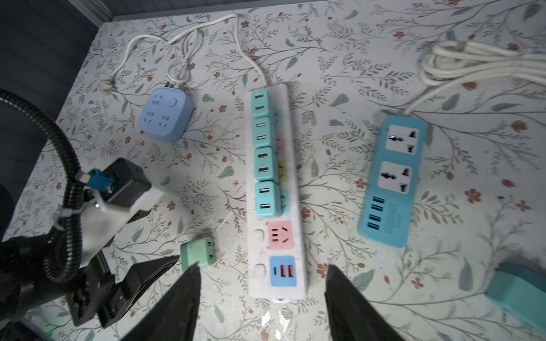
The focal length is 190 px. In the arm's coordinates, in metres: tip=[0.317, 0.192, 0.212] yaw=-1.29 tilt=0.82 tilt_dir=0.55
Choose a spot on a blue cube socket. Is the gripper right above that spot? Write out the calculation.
Blue cube socket: pixel (266, 167)
Where the gripper would land: (296, 249)
Gap right in the image ≈ -0.028 m
Gap up in the image ≈ 0.093 m
Image right, in the arm's axes = (cos(yaw), sin(yaw)) = (cos(-1.29), sin(-1.29)) = (0.277, -0.961)
Image up, in the arm's axes = (-sin(yaw), cos(yaw)) = (0.961, 0.277)
Move = gap right · image right + gap up · image up = -0.028 · (0.277, -0.961) + 0.093 · (0.961, 0.277) = (0.082, 0.053) m
New position = tip + move = (0.317, 0.192) + (0.082, 0.053) = (0.399, 0.245) m
Distance to move = √(0.082² + 0.053²) = 0.098 m
Lined up (within 0.02 m)? 0.098 ≥ 0.02, so no
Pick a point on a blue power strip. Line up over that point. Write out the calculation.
Blue power strip: pixel (385, 219)
Where the gripper would land: (296, 249)
Gap right in the image ≈ 0.111 m
Gap up in the image ≈ 0.034 m
Image right, in the arm's axes = (cos(yaw), sin(yaw)) = (cos(-1.29), sin(-1.29)) = (0.277, -0.961)
Image up, in the arm's axes = (-sin(yaw), cos(yaw)) = (0.961, 0.277)
Move = gap right · image right + gap up · image up = 0.111 · (0.277, -0.961) + 0.034 · (0.961, 0.277) = (0.063, -0.097) m
New position = tip + move = (0.317, 0.192) + (0.063, -0.097) = (0.380, 0.095) m
Distance to move = √(0.063² + (-0.097)²) = 0.116 m
Lined up already (within 0.02 m)? 0.116 ≥ 0.02, so no
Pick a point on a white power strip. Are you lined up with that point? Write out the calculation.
White power strip: pixel (262, 289)
Where the gripper would land: (296, 249)
Gap right in the image ≈ -0.047 m
Gap up in the image ≈ -0.047 m
Image right, in the arm's axes = (cos(yaw), sin(yaw)) = (cos(-1.29), sin(-1.29)) = (0.277, -0.961)
Image up, in the arm's axes = (-sin(yaw), cos(yaw)) = (0.961, 0.277)
Move = gap right · image right + gap up · image up = -0.047 · (0.277, -0.961) + (-0.047) · (0.961, 0.277) = (-0.058, 0.032) m
New position = tip + move = (0.317, 0.192) + (-0.058, 0.032) = (0.259, 0.224) m
Distance to move = √((-0.058)² + 0.032²) = 0.066 m
Lined up (within 0.02 m)? 0.066 ≥ 0.02, so no
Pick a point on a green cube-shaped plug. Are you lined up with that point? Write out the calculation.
Green cube-shaped plug: pixel (196, 250)
Where the gripper would land: (296, 249)
Gap right in the image ≈ -0.153 m
Gap up in the image ≈ -0.005 m
Image right, in the arm's axes = (cos(yaw), sin(yaw)) = (cos(-1.29), sin(-1.29)) = (0.277, -0.961)
Image up, in the arm's axes = (-sin(yaw), cos(yaw)) = (0.961, 0.277)
Move = gap right · image right + gap up · image up = -0.153 · (0.277, -0.961) + (-0.005) · (0.961, 0.277) = (-0.047, 0.146) m
New position = tip + move = (0.317, 0.192) + (-0.047, 0.146) = (0.270, 0.338) m
Distance to move = √((-0.047)² + 0.146²) = 0.153 m
Lined up (within 0.02 m)? 0.153 ≥ 0.02, so no
